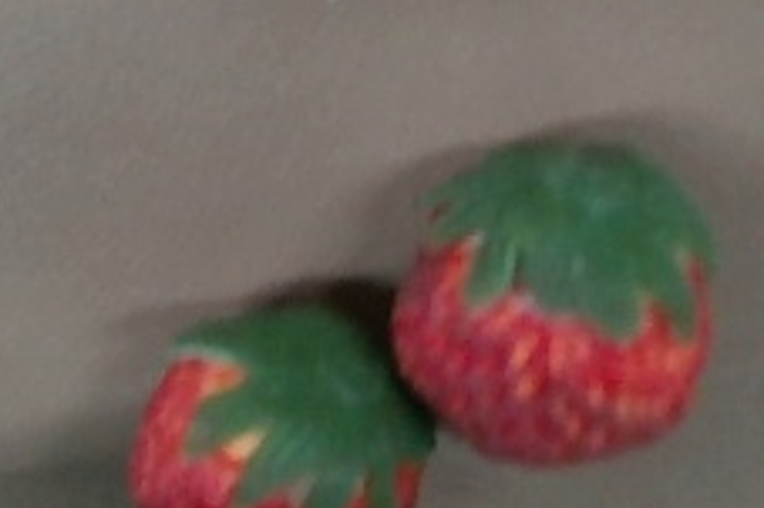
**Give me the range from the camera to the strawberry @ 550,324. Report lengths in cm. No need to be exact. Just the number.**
13

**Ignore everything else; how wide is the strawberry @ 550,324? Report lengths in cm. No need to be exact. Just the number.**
3

